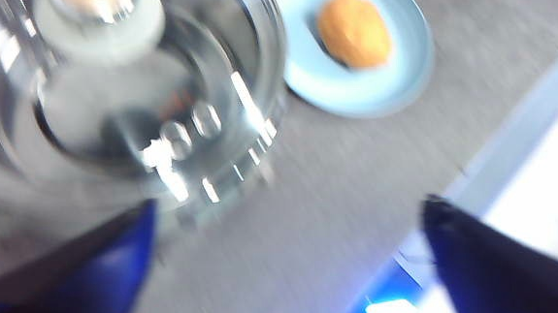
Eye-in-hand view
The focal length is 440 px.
Pointing the fingers straight at the lid @ x=119, y=52 calls for a shift of 0.10m left and 0.02m up.
The lateral shift required before the jaws line up with the plate @ x=401, y=73 is 0.13m right.
The forward offset of the lid @ x=119, y=52 from the gripper's fingertips along the approach axis is 0.14m.
